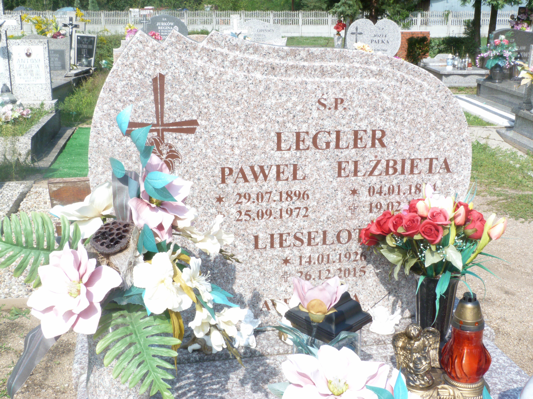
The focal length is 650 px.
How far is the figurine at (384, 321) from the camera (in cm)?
182.3
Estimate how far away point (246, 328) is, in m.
1.710
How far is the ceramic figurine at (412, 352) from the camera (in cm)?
148.4
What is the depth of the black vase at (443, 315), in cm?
174.2
